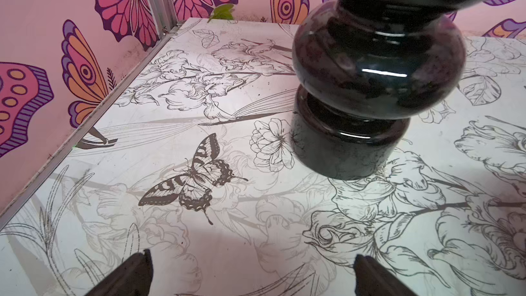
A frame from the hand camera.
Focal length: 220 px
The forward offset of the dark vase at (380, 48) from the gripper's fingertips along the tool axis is 2.5 inches.
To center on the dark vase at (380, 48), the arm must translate right.
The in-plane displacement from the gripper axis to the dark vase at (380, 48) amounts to 2.7 inches right and 3.1 inches up.
